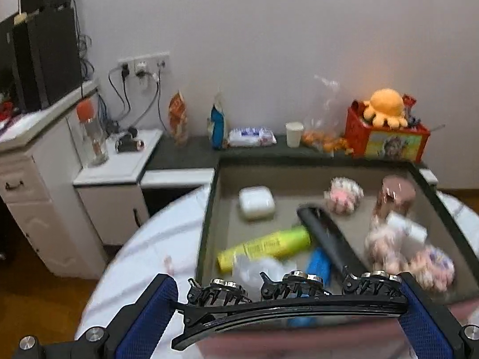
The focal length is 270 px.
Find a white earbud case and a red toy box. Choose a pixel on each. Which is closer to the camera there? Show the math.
White earbud case: at (255, 203), depth ≈ 33.4 cm
Red toy box: at (388, 136), depth ≈ 101.3 cm
Comparison: 33.4 < 101.3
Closer: white earbud case
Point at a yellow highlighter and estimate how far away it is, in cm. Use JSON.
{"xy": [263, 247], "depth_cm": 28.7}
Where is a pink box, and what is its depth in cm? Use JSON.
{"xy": [461, 245], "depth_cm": 25.6}
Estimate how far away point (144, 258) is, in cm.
28.0
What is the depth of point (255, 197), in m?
0.340
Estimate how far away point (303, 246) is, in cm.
30.1
